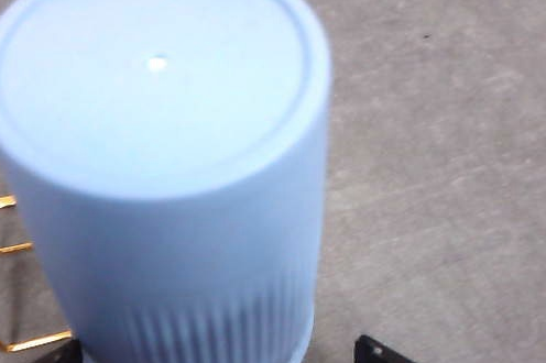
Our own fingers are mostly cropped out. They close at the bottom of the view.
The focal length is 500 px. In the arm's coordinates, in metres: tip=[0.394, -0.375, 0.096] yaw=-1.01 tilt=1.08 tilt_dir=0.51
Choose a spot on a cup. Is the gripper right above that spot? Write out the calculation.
Cup: pixel (155, 177)
Going straight down, the gripper lands at: (219, 354)
Error right in the picture ≈ -0.016 m
Error up in the picture ≈ -0.010 m (measured in the arm's xy plane; from this camera angle, the point appears above the landing spot)
Picture right, in the arm's axes = (cos(yaw), sin(yaw)) = (cos(-1.01), sin(-1.01)) = (0.532, -0.847)
Picture up, in the arm's axes = (-sin(yaw), cos(yaw)) = (0.847, 0.532)
Move = error right * picture right + error up * picture up = -0.016 * (0.532, -0.847) + (-0.010) * (0.847, 0.532) = (-0.017, 0.008) m
New position = tip + move = (0.394, -0.375) + (-0.017, 0.008) = (0.377, -0.367) m
Distance to move = sqrt((-0.017)^2 + 0.008^2) = 0.019 m
Lined up (within 0.02 m)? 0.019 < 0.02, so yes
